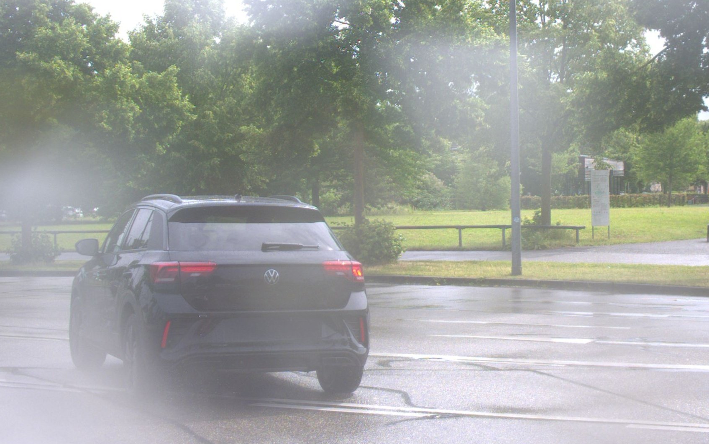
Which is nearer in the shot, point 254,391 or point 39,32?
point 254,391

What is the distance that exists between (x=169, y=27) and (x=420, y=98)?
15761 mm

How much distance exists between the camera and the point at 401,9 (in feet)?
102

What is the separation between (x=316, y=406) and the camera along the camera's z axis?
33.2 ft

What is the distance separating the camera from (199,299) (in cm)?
977

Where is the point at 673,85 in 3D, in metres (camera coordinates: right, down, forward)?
(6.09, -2.59, 27.36)

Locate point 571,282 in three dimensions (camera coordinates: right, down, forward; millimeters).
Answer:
(4037, 1123, 26680)

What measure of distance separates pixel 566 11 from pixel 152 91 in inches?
442

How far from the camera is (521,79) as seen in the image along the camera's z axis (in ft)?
103

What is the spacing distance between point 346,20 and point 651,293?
1032cm

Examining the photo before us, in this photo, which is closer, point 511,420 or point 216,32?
point 511,420

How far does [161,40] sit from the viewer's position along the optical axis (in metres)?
44.1

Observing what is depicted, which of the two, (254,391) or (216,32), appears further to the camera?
(216,32)

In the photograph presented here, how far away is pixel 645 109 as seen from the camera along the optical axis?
2779cm

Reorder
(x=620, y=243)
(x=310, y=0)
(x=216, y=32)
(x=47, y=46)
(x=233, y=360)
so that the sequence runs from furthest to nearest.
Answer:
(x=216, y=32)
(x=620, y=243)
(x=47, y=46)
(x=310, y=0)
(x=233, y=360)

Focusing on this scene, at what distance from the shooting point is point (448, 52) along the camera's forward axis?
104 ft

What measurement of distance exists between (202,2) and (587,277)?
830 inches

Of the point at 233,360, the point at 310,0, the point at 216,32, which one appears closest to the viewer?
the point at 233,360

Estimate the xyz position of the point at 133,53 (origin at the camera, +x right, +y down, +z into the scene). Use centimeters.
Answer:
(-593, -448, 3845)

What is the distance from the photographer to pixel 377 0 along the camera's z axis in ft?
102

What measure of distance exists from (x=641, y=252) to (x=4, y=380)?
83.1ft

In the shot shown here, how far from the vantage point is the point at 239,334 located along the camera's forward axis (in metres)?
9.76

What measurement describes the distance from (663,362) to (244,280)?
5.61 meters
